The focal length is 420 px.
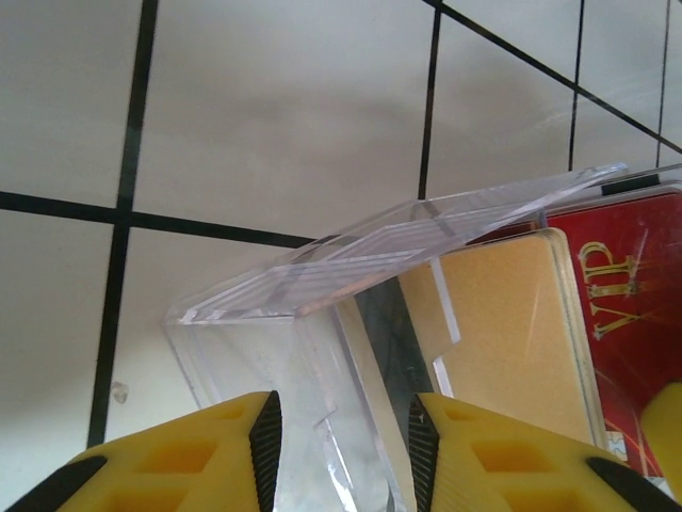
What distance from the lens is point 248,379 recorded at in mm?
123

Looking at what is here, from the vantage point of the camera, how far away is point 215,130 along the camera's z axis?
0.388 ft

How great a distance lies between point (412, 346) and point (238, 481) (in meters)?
0.06

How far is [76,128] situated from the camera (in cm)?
10.1

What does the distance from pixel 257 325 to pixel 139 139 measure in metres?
0.06

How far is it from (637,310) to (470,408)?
0.217ft

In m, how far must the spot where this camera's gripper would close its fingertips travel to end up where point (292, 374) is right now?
0.04

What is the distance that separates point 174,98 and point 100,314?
5.9 cm

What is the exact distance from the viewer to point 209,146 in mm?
118

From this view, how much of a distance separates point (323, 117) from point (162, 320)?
79 millimetres

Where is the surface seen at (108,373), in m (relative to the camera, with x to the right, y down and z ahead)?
(-0.058, 0.029, 0.105)

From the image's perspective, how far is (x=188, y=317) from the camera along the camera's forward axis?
0.377 feet

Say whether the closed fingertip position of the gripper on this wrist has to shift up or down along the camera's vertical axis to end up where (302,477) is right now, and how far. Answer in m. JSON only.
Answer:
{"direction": "down", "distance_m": 0.035}

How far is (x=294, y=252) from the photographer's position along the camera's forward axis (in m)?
0.13

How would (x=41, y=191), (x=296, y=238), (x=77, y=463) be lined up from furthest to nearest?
(x=296, y=238) > (x=41, y=191) > (x=77, y=463)

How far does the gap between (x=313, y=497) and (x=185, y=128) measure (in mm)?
119

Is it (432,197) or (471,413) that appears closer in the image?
(471,413)

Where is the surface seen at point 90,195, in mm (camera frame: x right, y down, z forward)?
(-61, -15, 102)

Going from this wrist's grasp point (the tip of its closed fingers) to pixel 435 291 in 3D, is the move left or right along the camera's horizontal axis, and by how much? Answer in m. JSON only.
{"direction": "right", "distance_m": 0.023}

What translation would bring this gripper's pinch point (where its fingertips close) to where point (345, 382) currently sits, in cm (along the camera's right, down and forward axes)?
(0.1, 0.7, 4.7)

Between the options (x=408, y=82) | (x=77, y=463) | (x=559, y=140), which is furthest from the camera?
(x=559, y=140)

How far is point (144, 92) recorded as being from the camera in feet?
0.36

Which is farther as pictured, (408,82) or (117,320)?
(408,82)

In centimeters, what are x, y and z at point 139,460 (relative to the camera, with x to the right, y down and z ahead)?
(-3.0, 3.0, 6.3)

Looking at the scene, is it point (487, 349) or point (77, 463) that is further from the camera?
point (487, 349)

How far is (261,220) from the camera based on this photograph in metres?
0.13

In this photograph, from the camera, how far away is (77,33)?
10.0cm
